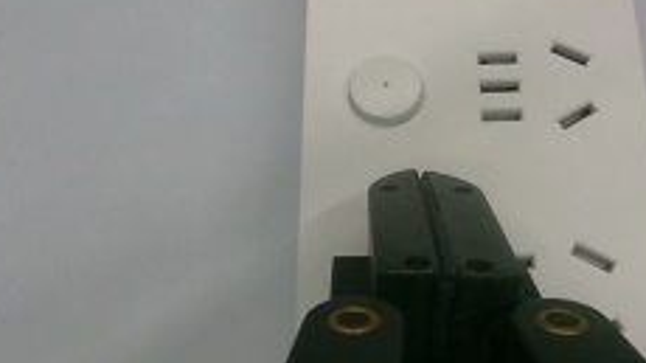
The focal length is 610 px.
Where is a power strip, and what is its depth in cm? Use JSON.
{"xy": [453, 4], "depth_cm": 13.1}
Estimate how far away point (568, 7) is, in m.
0.129
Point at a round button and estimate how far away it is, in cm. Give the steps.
Position in the image: (389, 88)
Edges: (349, 91), (422, 91)
Size in pixels = 422 - 349 = 73 px
Actual size: about 1.5 cm
Depth = focal length * actual size / size in pixels = 610 * 1.5 / 73 = 12.5 cm
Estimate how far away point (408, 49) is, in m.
0.129
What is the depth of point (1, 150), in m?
0.162
